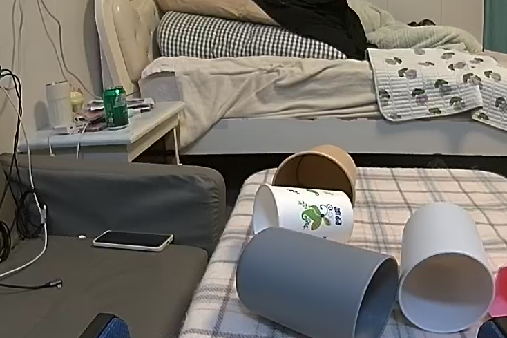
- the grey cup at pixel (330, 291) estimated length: 0.12 m
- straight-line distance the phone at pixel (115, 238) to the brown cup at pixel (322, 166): 0.58 m
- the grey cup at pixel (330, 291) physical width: 0.07 m
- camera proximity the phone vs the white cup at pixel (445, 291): the white cup
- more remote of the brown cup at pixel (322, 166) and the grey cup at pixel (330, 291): the brown cup
